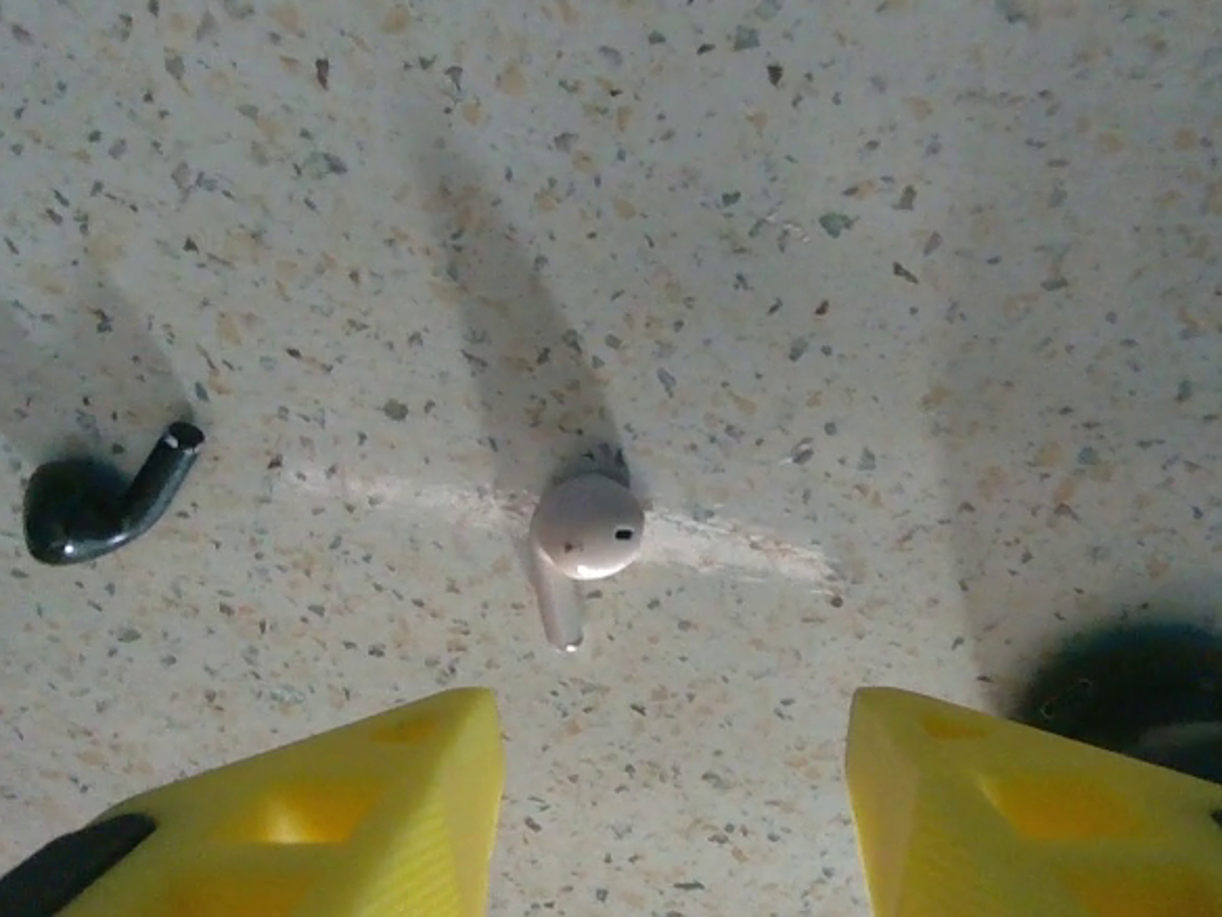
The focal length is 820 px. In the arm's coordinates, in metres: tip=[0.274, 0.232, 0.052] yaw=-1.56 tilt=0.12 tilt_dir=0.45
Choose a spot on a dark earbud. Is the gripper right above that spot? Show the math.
Dark earbud: at (82, 513)
Where the gripper would land: (683, 548)
Error right in the image ≈ -0.094 m
Error up in the image ≈ 0.008 m
Image right, in the arm's axes = (cos(yaw), sin(yaw)) = (cos(-1.56), sin(-1.56)) = (0.011, -1.000)
Image up, in the arm's axes = (-sin(yaw), cos(yaw)) = (1.000, 0.011)
Move = error right × image right + error up × image up = -0.094 × (0.011, -1.000) + 0.008 × (1.000, 0.011) = (0.007, 0.094) m
Target = tip + move = (0.274, 0.232) + (0.007, 0.094) = (0.281, 0.326) m
Distance to move = √(0.007² + 0.094²) = 0.094 m
Lined up (within 0.02 m)? 0.094 ≥ 0.02, so no
